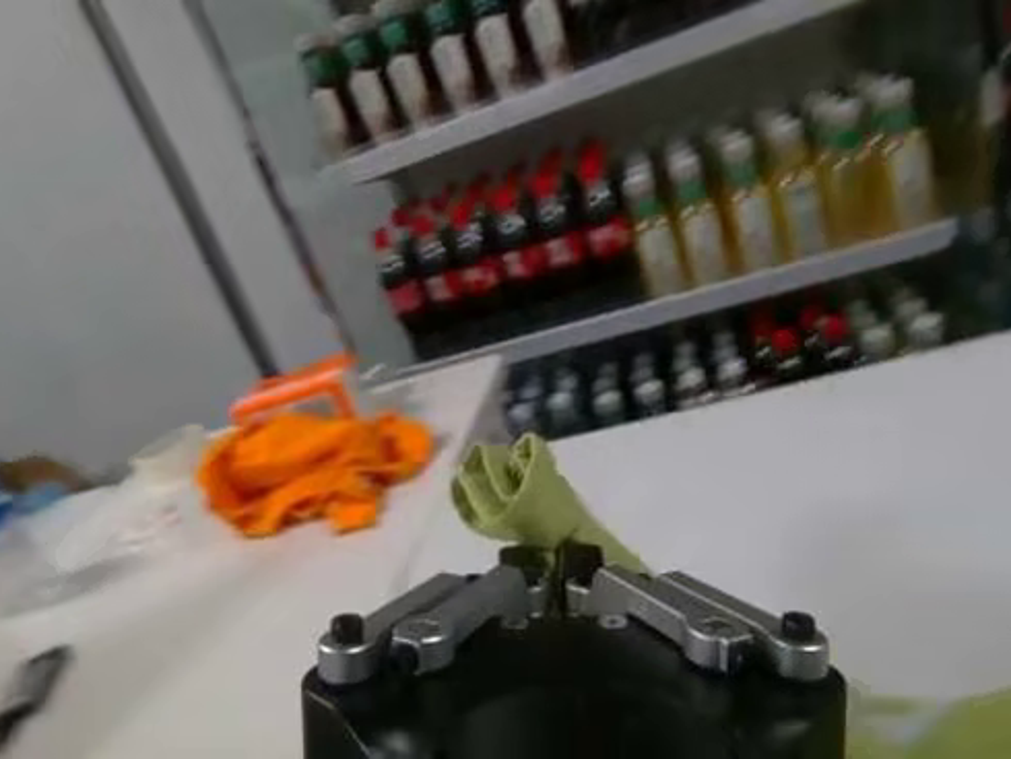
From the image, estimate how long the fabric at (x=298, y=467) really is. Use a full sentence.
From one end to the other, the fabric at (x=298, y=467) is roughly 23 centimetres.
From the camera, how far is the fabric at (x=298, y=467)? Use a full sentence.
The fabric at (x=298, y=467) sits 70 centimetres from the camera.
